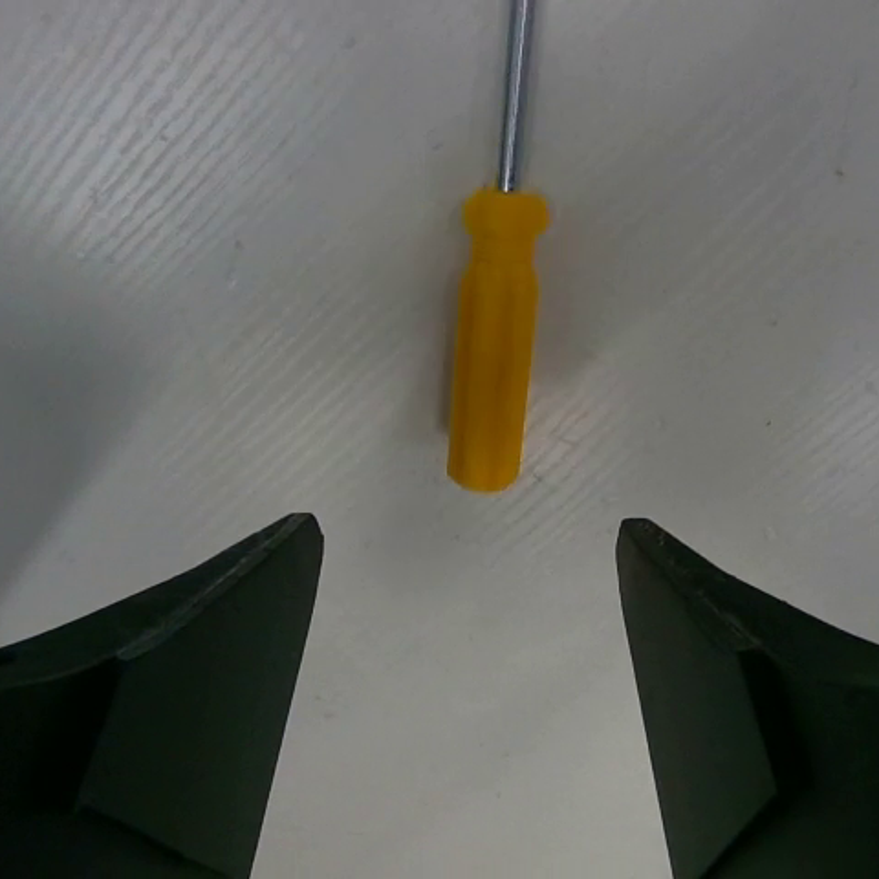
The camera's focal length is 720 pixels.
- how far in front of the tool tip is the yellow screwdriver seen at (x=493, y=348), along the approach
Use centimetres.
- 3.7 centimetres.
